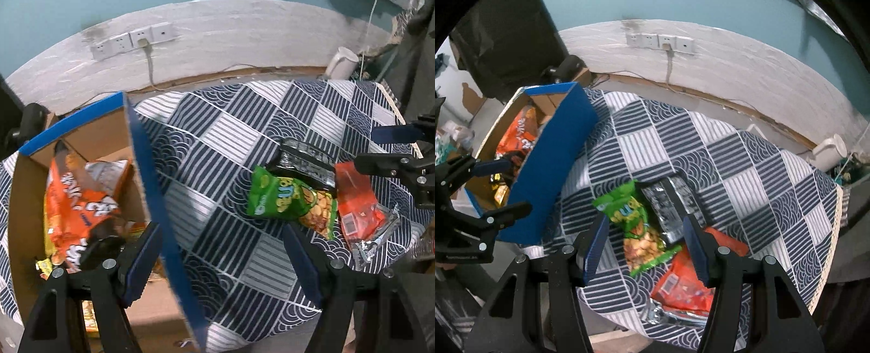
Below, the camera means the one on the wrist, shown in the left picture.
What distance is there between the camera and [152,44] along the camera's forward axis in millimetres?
615

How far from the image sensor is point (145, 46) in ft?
2.024

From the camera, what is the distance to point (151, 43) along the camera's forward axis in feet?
2.009

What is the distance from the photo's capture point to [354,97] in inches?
14.39

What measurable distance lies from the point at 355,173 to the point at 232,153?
0.214m

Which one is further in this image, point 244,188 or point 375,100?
point 375,100

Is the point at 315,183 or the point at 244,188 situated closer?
the point at 315,183

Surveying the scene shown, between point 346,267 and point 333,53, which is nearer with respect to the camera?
point 346,267

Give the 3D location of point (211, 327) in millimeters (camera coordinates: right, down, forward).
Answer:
(-9, 194, 197)

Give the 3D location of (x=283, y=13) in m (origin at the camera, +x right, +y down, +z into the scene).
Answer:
(0.272, -0.677, 0.568)

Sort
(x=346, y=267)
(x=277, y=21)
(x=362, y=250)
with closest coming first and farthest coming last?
(x=346, y=267), (x=362, y=250), (x=277, y=21)

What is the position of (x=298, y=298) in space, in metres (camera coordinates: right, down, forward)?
(0.105, 0.163, 0.206)

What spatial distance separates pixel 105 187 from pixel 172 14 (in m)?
0.667

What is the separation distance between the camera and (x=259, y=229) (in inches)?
9.97

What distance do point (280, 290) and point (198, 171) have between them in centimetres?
19.9

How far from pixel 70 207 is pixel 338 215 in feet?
1.186

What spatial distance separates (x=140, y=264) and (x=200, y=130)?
0.816 feet

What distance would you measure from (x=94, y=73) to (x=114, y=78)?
10.3 cm

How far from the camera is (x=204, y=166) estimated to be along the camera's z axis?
0.276 metres

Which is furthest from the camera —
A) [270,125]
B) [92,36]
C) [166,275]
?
[92,36]

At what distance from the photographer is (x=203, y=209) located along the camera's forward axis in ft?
0.825

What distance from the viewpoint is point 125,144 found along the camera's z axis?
11.73 inches

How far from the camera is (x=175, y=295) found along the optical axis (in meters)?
0.118
